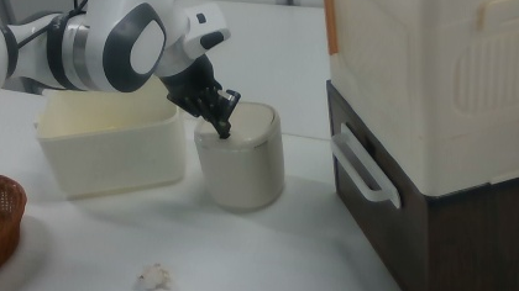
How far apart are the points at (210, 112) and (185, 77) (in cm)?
9.5
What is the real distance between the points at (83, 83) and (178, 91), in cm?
17.1
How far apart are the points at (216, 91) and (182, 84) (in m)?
0.061
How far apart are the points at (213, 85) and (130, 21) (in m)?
0.206
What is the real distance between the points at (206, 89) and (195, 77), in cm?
3.5
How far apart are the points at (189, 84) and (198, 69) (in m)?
0.024
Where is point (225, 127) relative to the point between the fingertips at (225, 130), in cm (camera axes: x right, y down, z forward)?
0.1, -0.2, -2.5
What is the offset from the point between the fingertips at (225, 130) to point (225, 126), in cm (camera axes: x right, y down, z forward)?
0.1, -0.4, -2.7
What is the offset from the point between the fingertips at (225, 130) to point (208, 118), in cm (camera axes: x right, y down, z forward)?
-2.5, -1.5, -3.7
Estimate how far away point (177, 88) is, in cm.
104.7
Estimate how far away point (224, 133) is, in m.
1.168
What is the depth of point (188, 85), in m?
1.045
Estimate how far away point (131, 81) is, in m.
0.906
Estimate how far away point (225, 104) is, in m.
1.092
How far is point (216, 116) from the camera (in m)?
1.130
